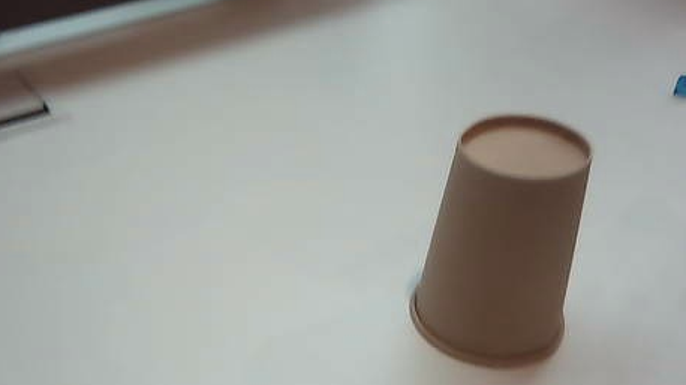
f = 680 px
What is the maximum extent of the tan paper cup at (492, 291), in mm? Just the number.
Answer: 111
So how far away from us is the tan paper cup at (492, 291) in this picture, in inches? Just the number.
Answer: 12
